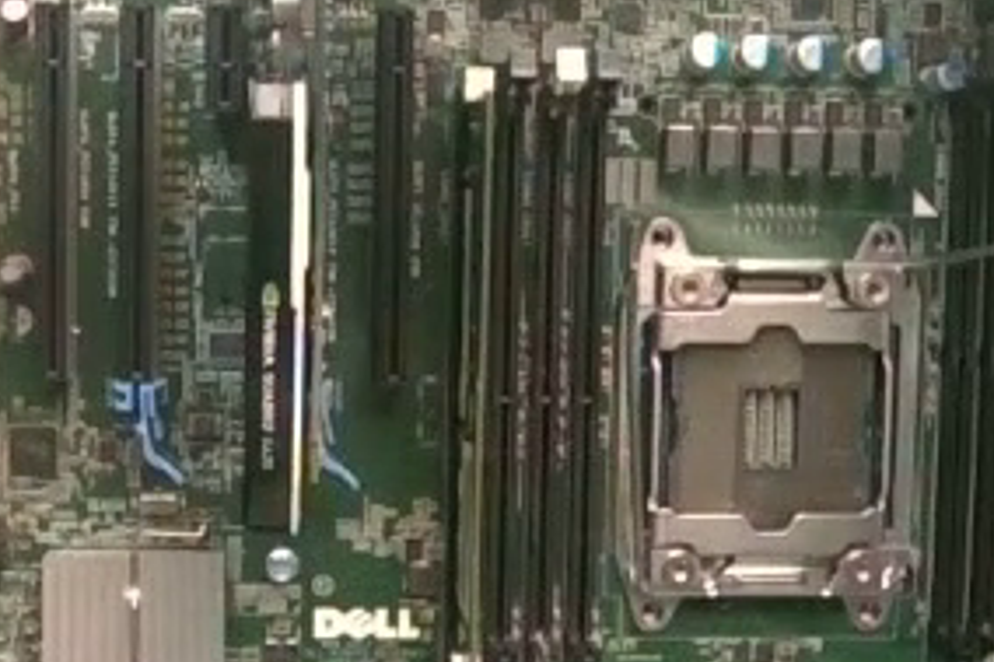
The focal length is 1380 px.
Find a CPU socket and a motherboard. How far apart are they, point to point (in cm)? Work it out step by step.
CPU socket: pixel (778, 390), depth: about 34.2 cm
Motherboard: pixel (505, 302), depth: about 33.8 cm
Difference in the image plane: about 7.2 cm
Depth difference = 34.2 - 33.8 = 0.4 cm
Total distance = sqrt(difference in the image plane^2 + depth difference^2) = sqrt(7.2^2 + 0.4^2) = 7.2 cm
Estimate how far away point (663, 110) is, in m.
0.338
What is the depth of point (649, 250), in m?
0.341
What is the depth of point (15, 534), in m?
0.339
